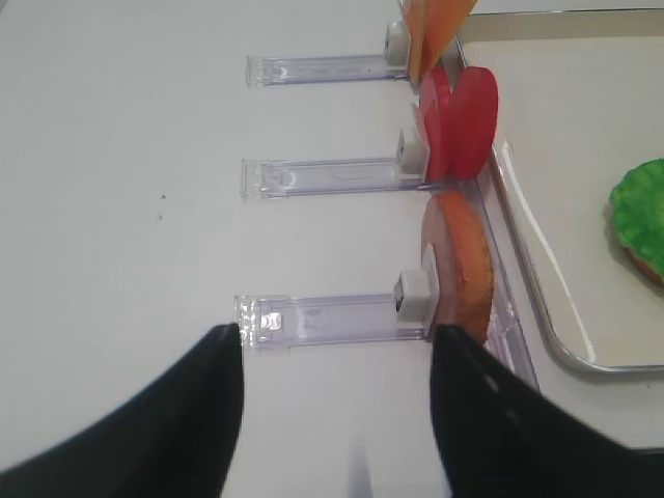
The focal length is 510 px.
Query: What's the z-distance of pixel 25,237 from the camera?
Result: ~15.0 in.
Query: How much distance separates the camera from pixel 649,170?
Result: ~15.2 in.
Query: In terms of depth, which comes first from the camera: pixel 576,103 or pixel 488,210?
Result: Pixel 488,210.
